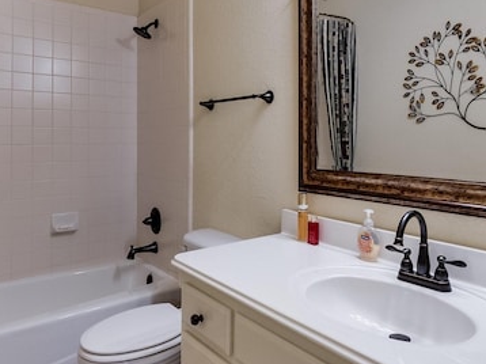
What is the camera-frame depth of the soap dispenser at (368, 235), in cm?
117.1
